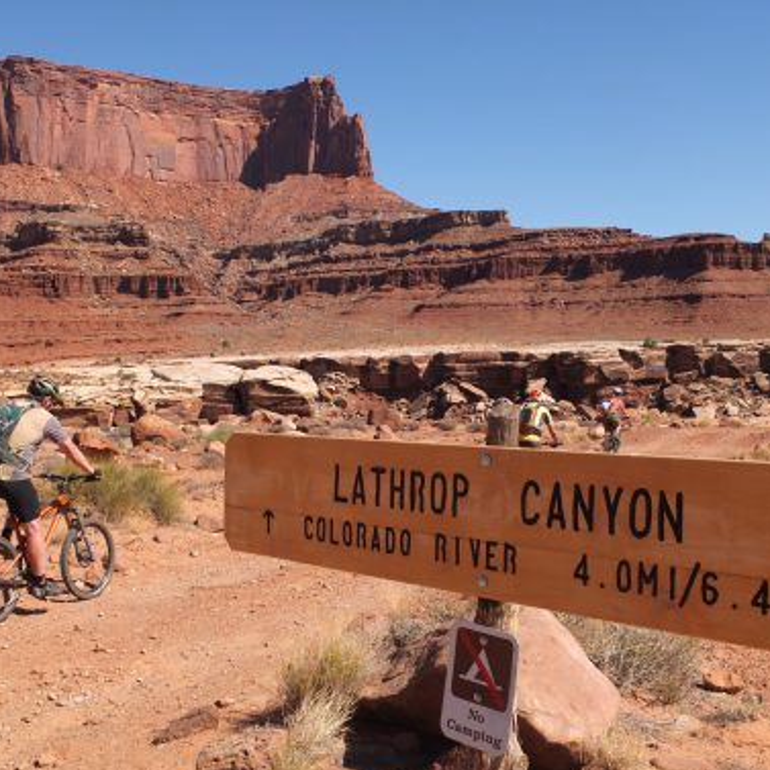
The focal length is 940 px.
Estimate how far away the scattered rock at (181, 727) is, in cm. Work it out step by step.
Opposite edges: (150, 739), (220, 716)
Real size ≈ 40.6 cm
Apparent size = √((220 − 150)² + (739 − 716)²) = 74 px
Distance from the camera = focal length × real size / apparent size = 940 × 40.6 / 74 = 515.7 cm
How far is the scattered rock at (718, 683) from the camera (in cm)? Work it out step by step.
Opposite edges: (699, 681), (745, 687)
Real size ≈ 29.3 cm
Apparent size = √((745 − 699)² + (687 − 681)²) = 46 px
Distance from the camera = focal length × real size / apparent size = 940 × 29.3 / 46 = 598.7 cm
